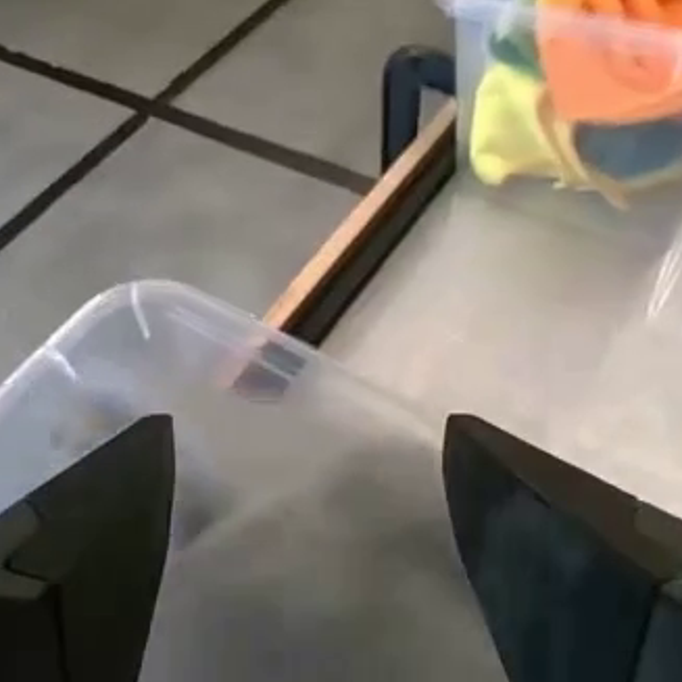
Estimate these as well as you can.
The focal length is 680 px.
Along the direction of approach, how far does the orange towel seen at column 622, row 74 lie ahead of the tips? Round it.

29 centimetres in the pointing direction.

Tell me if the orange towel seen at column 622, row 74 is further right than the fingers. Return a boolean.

True

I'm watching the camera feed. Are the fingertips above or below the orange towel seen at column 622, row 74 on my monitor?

In the image, the fingertips are below the orange towel seen at column 622, row 74.

